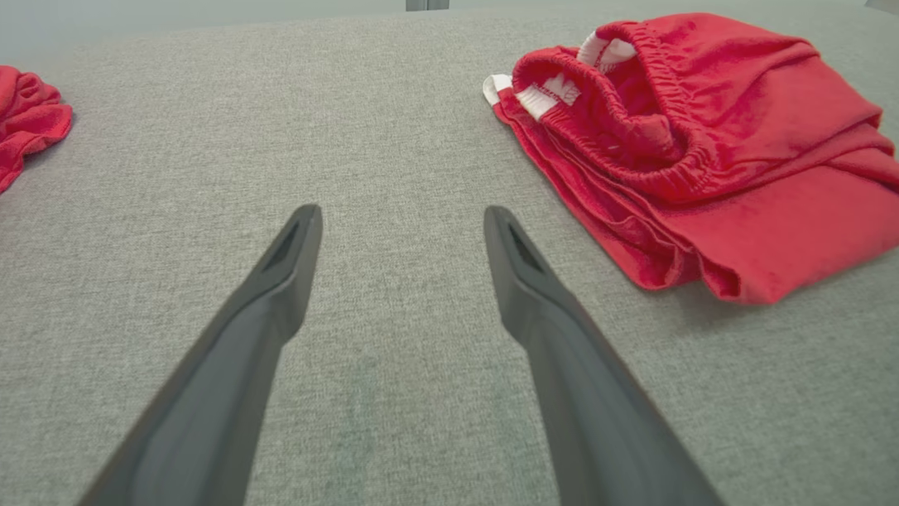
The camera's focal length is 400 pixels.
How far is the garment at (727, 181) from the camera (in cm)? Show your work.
Physical size ≈ 13.5 cm
Edges: (637, 22), (790, 291)
Size in the image = √((790 - 637)² + (291 - 22)²) = 309 px
Depth = focal length × physical size / size in the image = 400 × 13.5 / 309 = 17.5 cm
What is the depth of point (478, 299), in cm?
16.1
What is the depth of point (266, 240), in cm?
18.1
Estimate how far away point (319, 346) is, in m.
0.150
